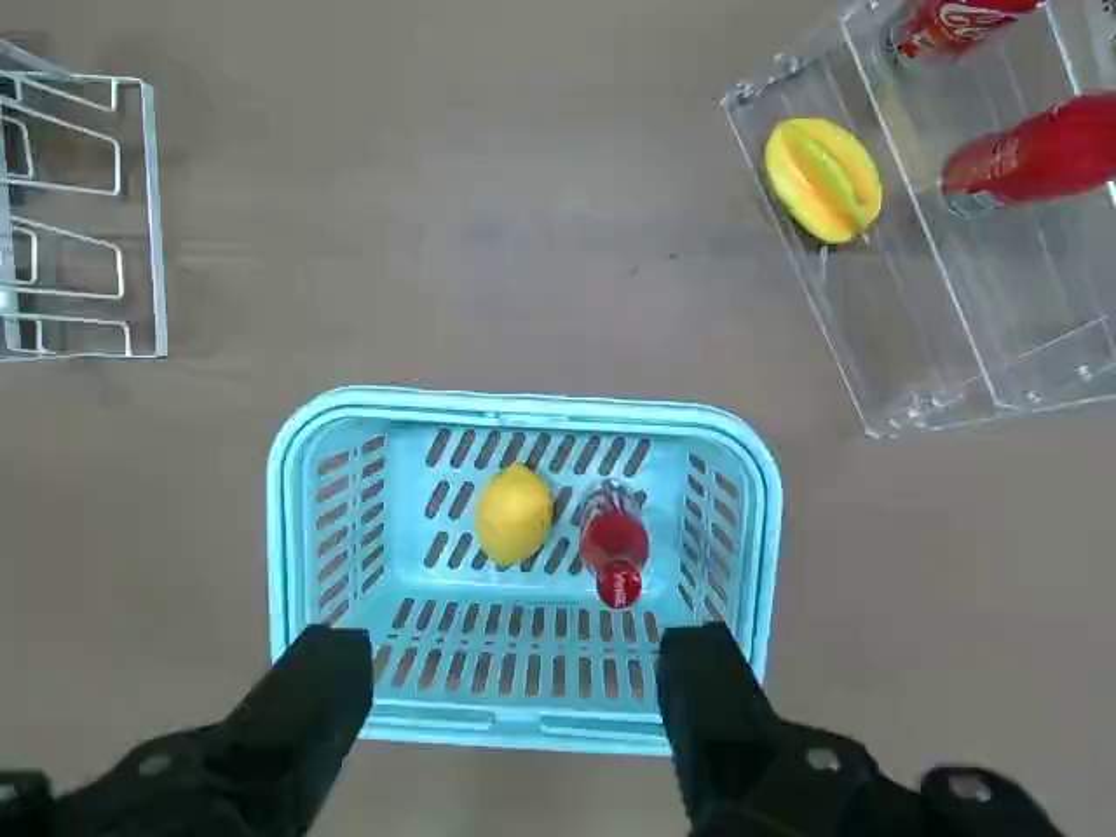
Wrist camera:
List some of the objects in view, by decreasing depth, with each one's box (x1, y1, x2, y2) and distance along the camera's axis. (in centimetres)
1. white wire rack: [0, 40, 167, 363]; 57.9 cm
2. clear plastic tray: [724, 0, 1116, 436]; 57.1 cm
3. light blue plastic basket: [267, 387, 781, 753]; 55.3 cm
4. yellow lemon: [476, 464, 553, 565]; 54.7 cm
5. yellow lemon: [764, 119, 882, 244]; 49.6 cm
6. red soda bottle: [579, 480, 649, 609]; 46.2 cm
7. red soda bottle: [940, 92, 1116, 216]; 36.3 cm

